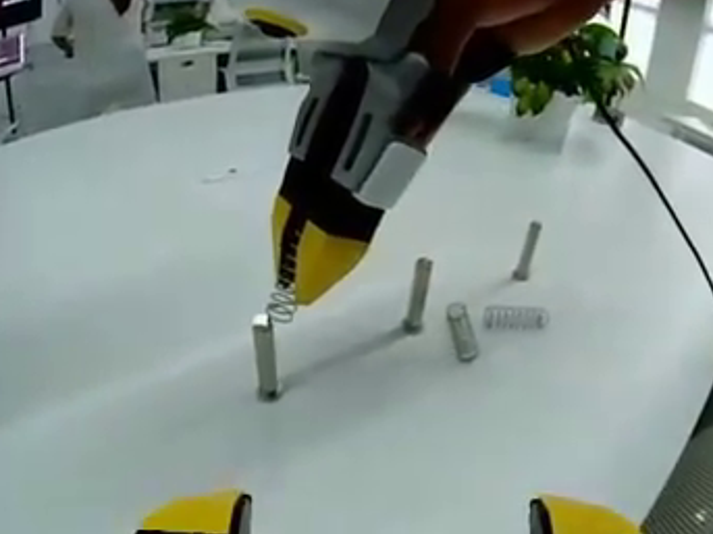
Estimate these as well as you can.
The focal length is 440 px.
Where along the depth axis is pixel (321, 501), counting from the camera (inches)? around 8.1 in
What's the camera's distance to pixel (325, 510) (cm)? around 20.1 cm
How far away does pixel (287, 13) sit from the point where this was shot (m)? around 0.148 m
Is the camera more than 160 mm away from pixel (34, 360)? yes
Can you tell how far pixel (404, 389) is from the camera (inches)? around 10.9 in
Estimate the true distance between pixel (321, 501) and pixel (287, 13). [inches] around 8.9 in
